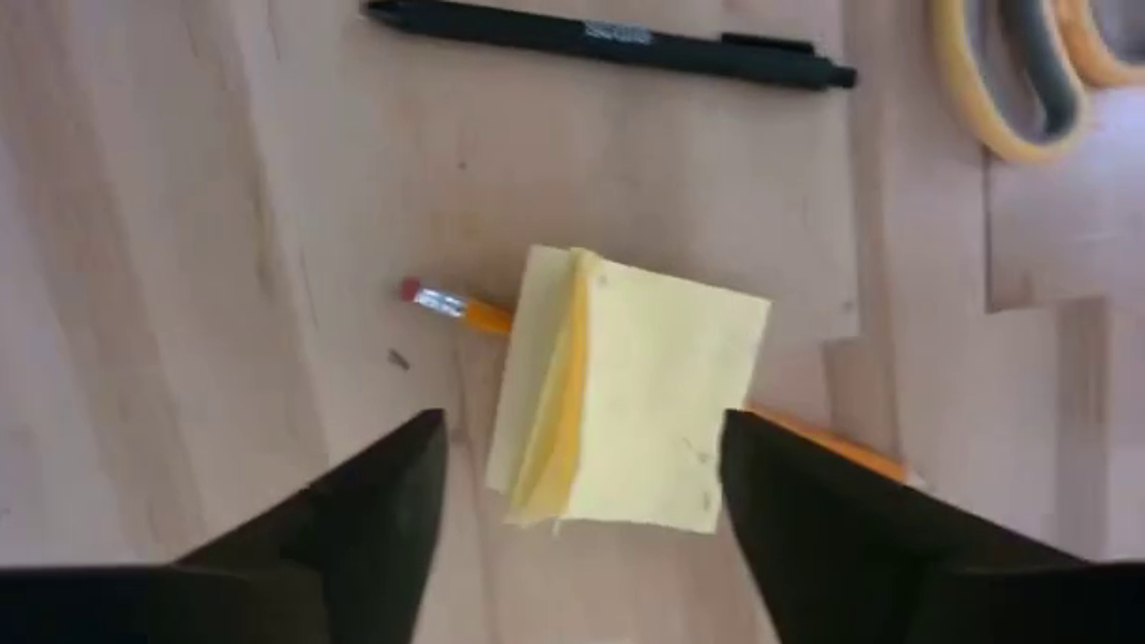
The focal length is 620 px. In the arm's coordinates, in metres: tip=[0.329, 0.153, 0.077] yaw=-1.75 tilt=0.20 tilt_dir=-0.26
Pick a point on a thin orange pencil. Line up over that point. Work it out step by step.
Thin orange pencil: at (450, 305)
Going straight down, the gripper lands at: (573, 368)
Error right in the picture ≈ -0.036 m
Error up in the picture ≈ 0.014 m
Picture right, in the arm's axes = (cos(yaw), sin(yaw)) = (cos(-1.75), sin(-1.75)) = (-0.178, -0.984)
Picture up, in the arm's axes = (-sin(yaw), cos(yaw)) = (0.984, -0.178)
Move = error right × picture right + error up × picture up = -0.036 × (-0.178, -0.984) + 0.014 × (0.984, -0.178) = (0.020, 0.033) m
Target = tip + move = (0.329, 0.153) + (0.020, 0.033) = (0.349, 0.186) m
Length of the move = √(0.020² + 0.033²) = 0.039 m
Already lined up (within 0.02 m)? 0.039 ≥ 0.02, so no
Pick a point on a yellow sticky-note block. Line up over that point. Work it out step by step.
Yellow sticky-note block: at (633, 386)
Going straight down, the gripper lands at: (573, 368)
Error right in the picture ≈ 0.018 m
Error up in the picture ≈ -0.008 m
Picture right, in the arm's axes = (cos(yaw), sin(yaw)) = (cos(-1.75), sin(-1.75)) = (-0.178, -0.984)
Picture up, in the arm's axes = (-sin(yaw), cos(yaw)) = (0.984, -0.178)
Move = error right × picture right + error up × picture up = 0.018 × (-0.178, -0.984) + (-0.008) × (0.984, -0.178) = (-0.011, -0.016) m
Target = tip + move = (0.329, 0.153) + (-0.011, -0.016) = (0.318, 0.137) m
Length of the move = √((-0.011)² + (-0.016)²) = 0.019 m
Already lined up (within 0.02 m)? 0.019 < 0.02, so yes
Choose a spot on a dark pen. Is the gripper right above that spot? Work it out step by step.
Dark pen: at (609, 44)
Going straight down, the gripper lands at: (573, 368)
Error right in the picture ≈ 0.010 m
Error up in the picture ≈ 0.088 m
Picture right, in the arm's axes = (cos(yaw), sin(yaw)) = (cos(-1.75), sin(-1.75)) = (-0.178, -0.984)
Picture up, in the arm's axes = (-sin(yaw), cos(yaw)) = (0.984, -0.178)
Move = error right × picture right + error up × picture up = 0.010 × (-0.178, -0.984) + 0.088 × (0.984, -0.178) = (0.085, -0.026) m
Target = tip + move = (0.329, 0.153) + (0.085, -0.026) = (0.414, 0.127) m
Length of the move = √(0.085² + (-0.026)²) = 0.089 m
Lined up (within 0.02 m)? 0.089 ≥ 0.02, so no
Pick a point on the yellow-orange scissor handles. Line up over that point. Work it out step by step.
Yellow-orange scissor handles: at (1019, 76)
Going straight down, the gripper lands at: (573, 368)
Error right in the picture ≈ 0.140 m
Error up in the picture ≈ 0.084 m
Picture right, in the arm's axes = (cos(yaw), sin(yaw)) = (cos(-1.75), sin(-1.75)) = (-0.178, -0.984)
Picture up, in the arm's axes = (-sin(yaw), cos(yaw)) = (0.984, -0.178)
Move = error right × picture right + error up × picture up = 0.140 × (-0.178, -0.984) + 0.084 × (0.984, -0.178) = (0.058, -0.153) m
Target = tip + move = (0.329, 0.153) + (0.058, -0.153) = (0.387, 0.000) m
Length of the move = √(0.058² + (-0.153)²) = 0.164 m
Already lined up (within 0.02 m)? 0.164 ≥ 0.02, so no
